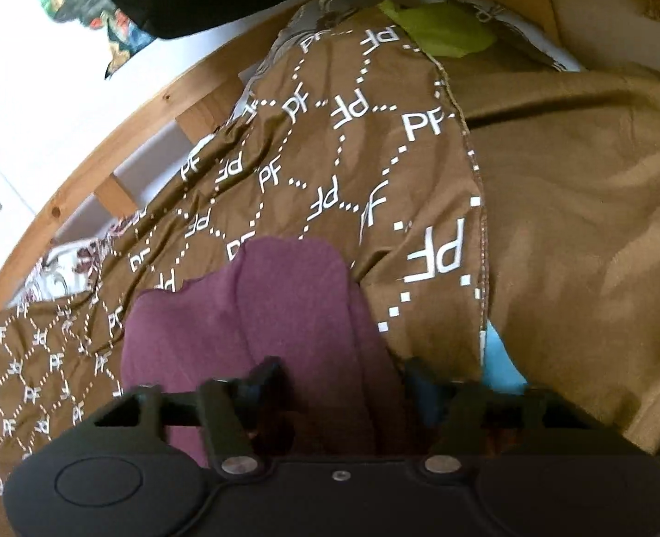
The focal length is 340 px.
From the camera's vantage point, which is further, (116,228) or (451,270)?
(116,228)

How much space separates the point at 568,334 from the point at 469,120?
14.7cm

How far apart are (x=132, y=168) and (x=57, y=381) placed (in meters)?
0.361

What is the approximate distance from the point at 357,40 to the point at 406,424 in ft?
0.923

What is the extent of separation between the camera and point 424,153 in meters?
0.189

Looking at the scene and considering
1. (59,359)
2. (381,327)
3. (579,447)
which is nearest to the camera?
(579,447)

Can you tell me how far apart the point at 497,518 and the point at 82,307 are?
21.72 inches

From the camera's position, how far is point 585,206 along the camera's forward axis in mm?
122

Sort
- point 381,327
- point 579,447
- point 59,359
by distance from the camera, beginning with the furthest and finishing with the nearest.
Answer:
point 59,359 → point 381,327 → point 579,447

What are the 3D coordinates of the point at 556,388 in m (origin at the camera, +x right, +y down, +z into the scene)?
(0.079, 0.042, 0.097)

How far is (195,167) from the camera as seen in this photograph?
1.141 feet

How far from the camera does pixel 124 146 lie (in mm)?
461

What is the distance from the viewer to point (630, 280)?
90 mm

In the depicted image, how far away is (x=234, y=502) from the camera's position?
0.045 meters

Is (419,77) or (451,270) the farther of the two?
(419,77)

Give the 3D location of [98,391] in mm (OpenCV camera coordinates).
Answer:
(-272, 140, 321)

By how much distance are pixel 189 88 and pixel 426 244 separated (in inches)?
18.54

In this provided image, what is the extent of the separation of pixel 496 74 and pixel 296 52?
0.193 meters

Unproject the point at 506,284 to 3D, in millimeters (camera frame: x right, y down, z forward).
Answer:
(72, 6, 129)

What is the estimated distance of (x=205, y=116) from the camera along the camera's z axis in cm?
48.2

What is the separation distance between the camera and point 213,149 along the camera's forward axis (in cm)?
34.0

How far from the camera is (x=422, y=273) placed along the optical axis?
0.505ft

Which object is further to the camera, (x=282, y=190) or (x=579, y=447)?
(x=282, y=190)
